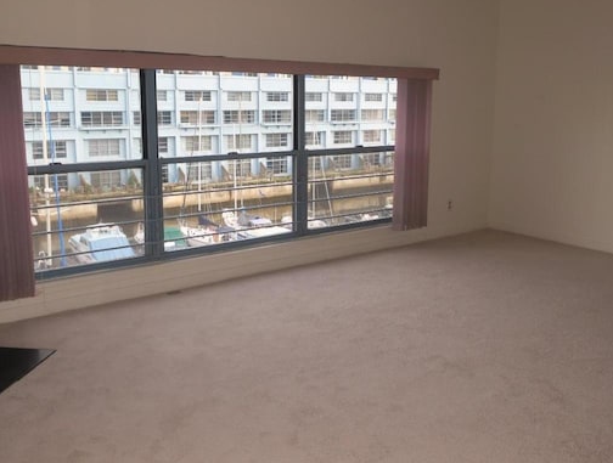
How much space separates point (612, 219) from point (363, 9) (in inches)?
115

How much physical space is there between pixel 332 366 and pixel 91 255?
2.03m

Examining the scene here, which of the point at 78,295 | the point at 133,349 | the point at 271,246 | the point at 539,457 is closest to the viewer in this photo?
the point at 539,457

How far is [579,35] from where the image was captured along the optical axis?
5.75m

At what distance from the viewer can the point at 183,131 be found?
481cm

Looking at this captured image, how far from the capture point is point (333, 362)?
344 cm

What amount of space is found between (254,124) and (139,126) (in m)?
0.98

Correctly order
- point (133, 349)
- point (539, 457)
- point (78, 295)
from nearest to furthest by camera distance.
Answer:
1. point (539, 457)
2. point (133, 349)
3. point (78, 295)

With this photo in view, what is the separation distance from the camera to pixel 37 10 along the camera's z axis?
385 cm

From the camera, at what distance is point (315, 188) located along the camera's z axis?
221 inches

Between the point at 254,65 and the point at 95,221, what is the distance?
5.25 feet

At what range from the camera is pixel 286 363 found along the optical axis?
343 centimetres

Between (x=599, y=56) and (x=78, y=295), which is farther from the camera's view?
(x=599, y=56)

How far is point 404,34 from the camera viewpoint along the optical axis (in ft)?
18.5

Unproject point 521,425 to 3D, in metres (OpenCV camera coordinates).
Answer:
(0.93, 0.85, 2.78)

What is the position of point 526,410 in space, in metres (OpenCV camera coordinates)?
(1.00, 0.82, 2.92)

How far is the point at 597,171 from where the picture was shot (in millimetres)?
5807

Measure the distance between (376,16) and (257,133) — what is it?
145 cm

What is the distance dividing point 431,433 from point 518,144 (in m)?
4.38

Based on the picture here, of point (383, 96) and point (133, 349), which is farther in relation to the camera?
point (383, 96)

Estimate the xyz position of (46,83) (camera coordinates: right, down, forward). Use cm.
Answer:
(-168, -96, 422)

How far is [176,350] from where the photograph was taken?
3.60m

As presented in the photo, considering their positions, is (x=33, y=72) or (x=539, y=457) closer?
(x=539, y=457)
